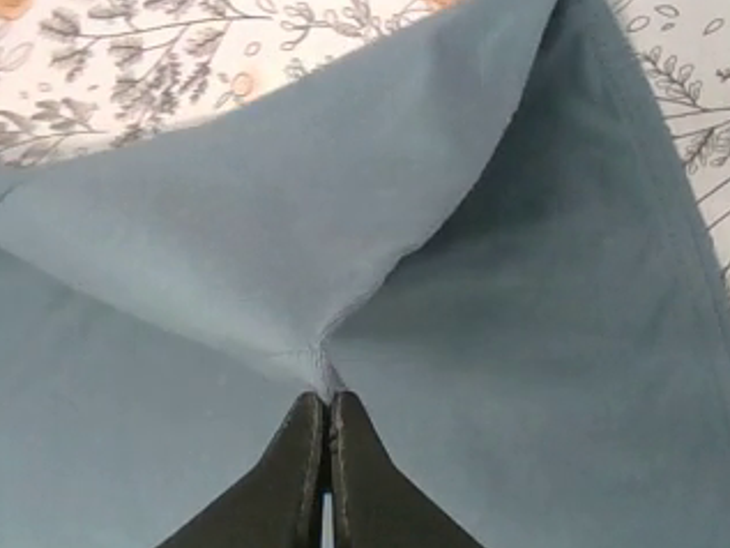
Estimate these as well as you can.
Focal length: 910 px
Query: what depth is the surface at (353, 279) at
I need it in mm. Tell me briefly.
Result: Depth: 301 millimetres.
Query: The surface at (671, 229) — depth? I need it in mm. Tell me briefly.
Result: Around 269 millimetres.
Query: Can you tell how much farther the camera is from the surface at (318, 130) than from the surface at (346, 457)? I need it in mm. Answer in a sentence.
Result: My estimate is 205 millimetres.
Query: distance from camera to the surface at (307, 100)? I need it in mm. Answer in a sentence.
Result: The depth is 322 millimetres.
Query: What is the direct line distance between the surface at (318, 130) and the surface at (353, 279)? I need it in mm. Tell me briefly.
Result: Straight line: 55 millimetres.
Query: how far away is the surface at (466, 111) from the camera in this shot
I need it in mm. Tell me briefly.
Result: 289 millimetres, roughly.
